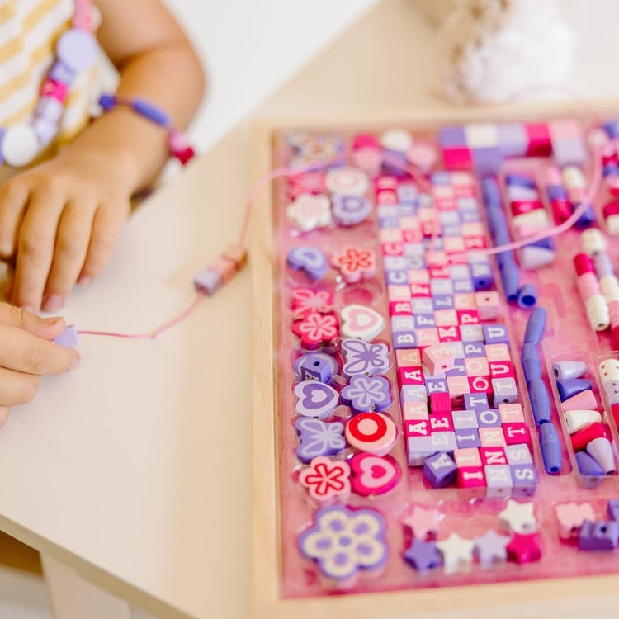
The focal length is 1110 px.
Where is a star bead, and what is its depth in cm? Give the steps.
Location: (456, 553)
Edge pixels: (451, 533), (460, 571)
Size in the image = √((460 - 451)² + (571 - 533)²) = 39 px
Real size ≈ 1.4 cm
Distance = focal length · real size / size in the image = 1110 · 1.4 / 39 = 39.8 cm
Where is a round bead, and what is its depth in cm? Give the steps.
Location: (371, 432)
Edge pixels: (346, 427), (395, 437)
Size in the image = √((395 - 346)² + (437 - 427)²) = 50 px
Real size ≈ 1.9 cm
Distance = focal length · real size / size in the image = 1110 · 1.9 / 50 = 42.2 cm
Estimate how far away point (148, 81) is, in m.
0.614
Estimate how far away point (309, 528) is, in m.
0.402
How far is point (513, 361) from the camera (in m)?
0.448
